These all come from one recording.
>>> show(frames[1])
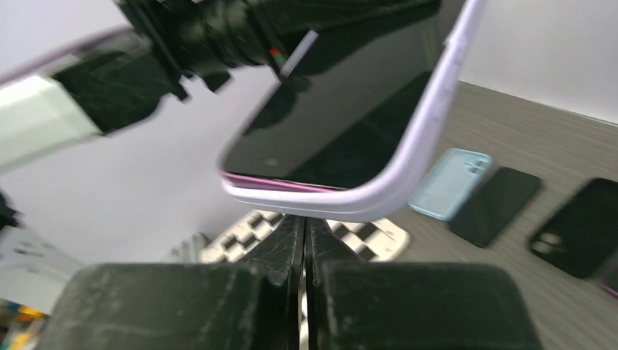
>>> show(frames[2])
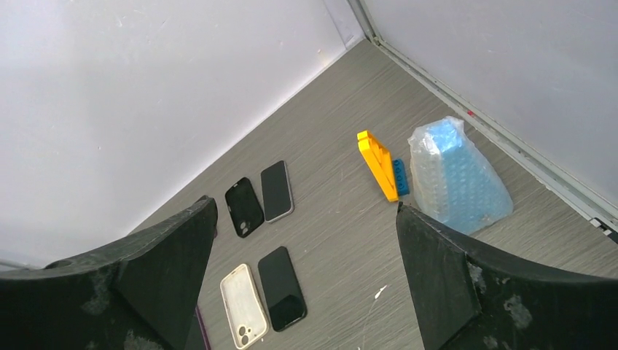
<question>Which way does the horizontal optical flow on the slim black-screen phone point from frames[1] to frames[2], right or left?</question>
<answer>left</answer>
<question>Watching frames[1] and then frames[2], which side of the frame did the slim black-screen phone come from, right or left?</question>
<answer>right</answer>
